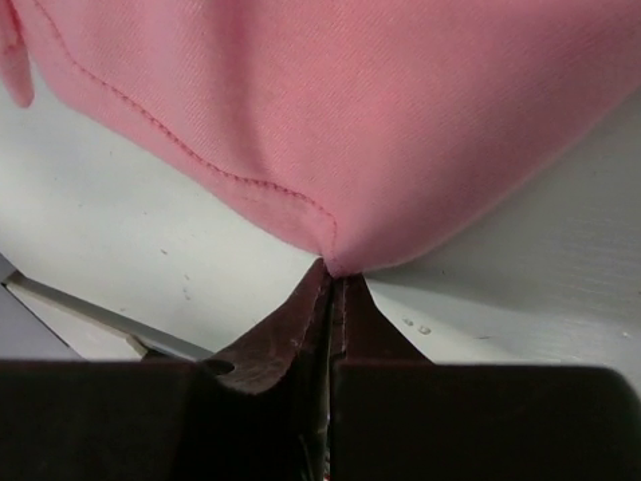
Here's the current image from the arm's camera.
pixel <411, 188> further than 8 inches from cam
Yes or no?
No

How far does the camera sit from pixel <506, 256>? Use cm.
11.0 centimetres

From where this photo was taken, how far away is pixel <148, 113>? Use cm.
12.4 centimetres

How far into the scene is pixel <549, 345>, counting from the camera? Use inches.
4.9 inches

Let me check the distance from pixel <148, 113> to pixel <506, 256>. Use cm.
8.7 centimetres

